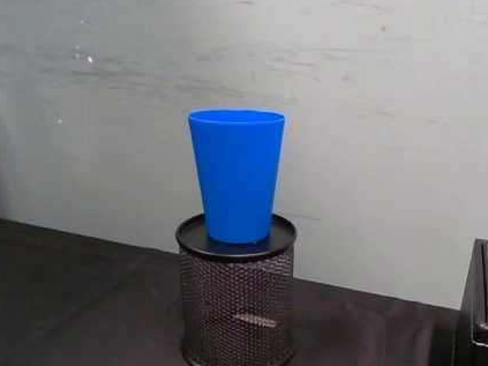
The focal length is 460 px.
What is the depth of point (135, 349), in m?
0.348
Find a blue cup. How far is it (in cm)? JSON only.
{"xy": [237, 143], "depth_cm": 27.0}
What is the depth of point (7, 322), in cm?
36.8
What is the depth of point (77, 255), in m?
0.487
